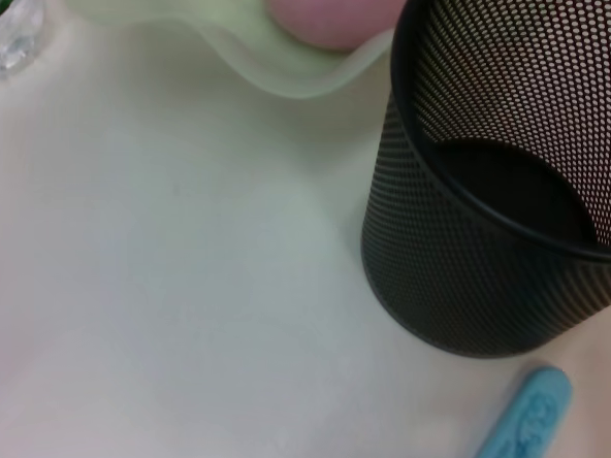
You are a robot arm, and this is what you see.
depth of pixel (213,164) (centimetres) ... 24
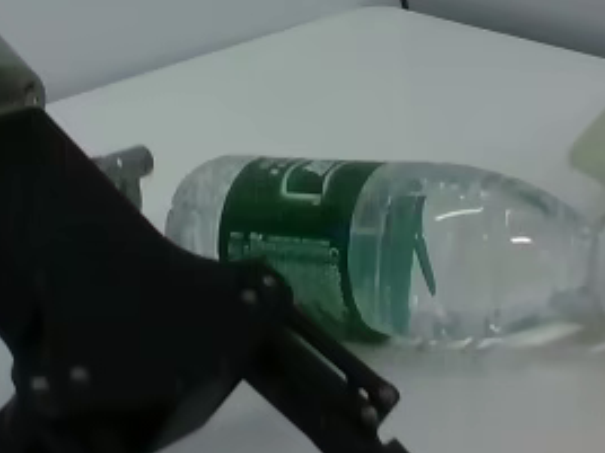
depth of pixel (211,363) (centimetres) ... 32
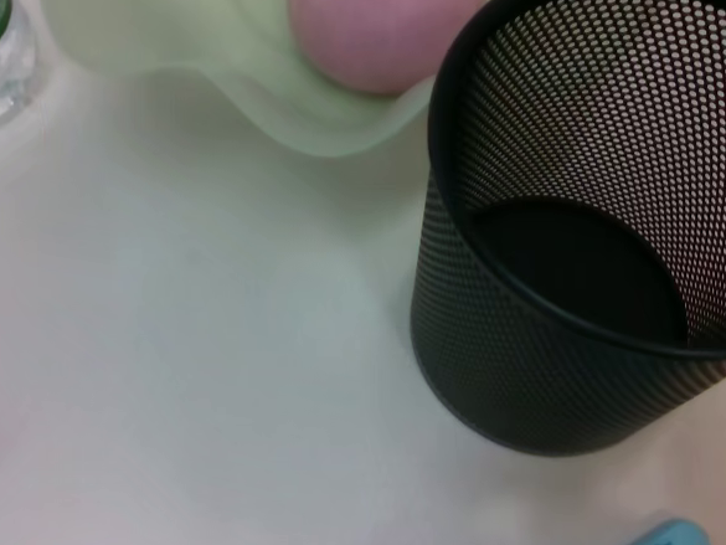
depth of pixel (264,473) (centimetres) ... 21
